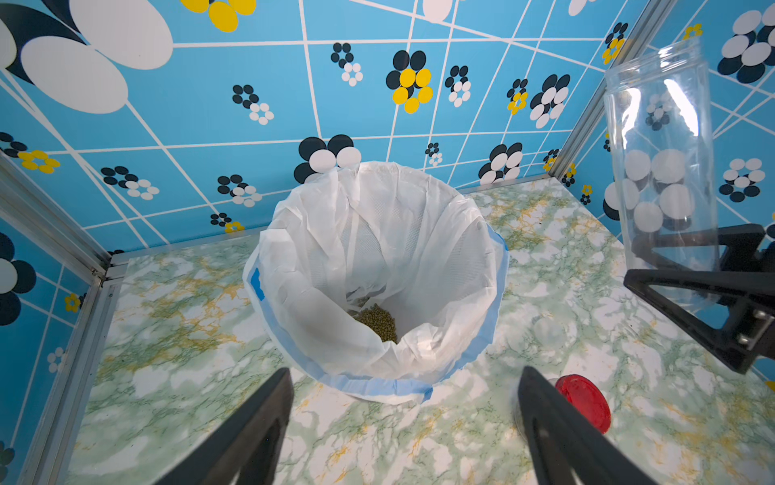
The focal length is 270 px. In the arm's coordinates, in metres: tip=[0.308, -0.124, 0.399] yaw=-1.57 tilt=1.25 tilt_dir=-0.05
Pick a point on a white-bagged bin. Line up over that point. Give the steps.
White-bagged bin: at (294, 273)
Spot straight below the gripper: (362, 477)
Gap right in the image ~ -0.082 m
Gap up in the image ~ 0.115 m
Image right, in the arm's axes = (cos(yaw), sin(yaw)) = (cos(-1.57), sin(-1.57)) = (0.001, -1.000)
Image up, in the arm's axes = (-sin(yaw), cos(yaw)) = (1.000, 0.001)
Move = gap right * image right + gap up * image up = -0.082 * (0.001, -1.000) + 0.115 * (1.000, 0.001) = (0.115, 0.082) m
Goal = tip + move = (0.308, -0.124) + (0.115, 0.082) = (0.423, -0.042) m
Length of the move = sqrt(0.115**2 + 0.082**2) = 0.141 m
Lined up to begin with (within 0.02 m)? 0.141 >= 0.02, so no
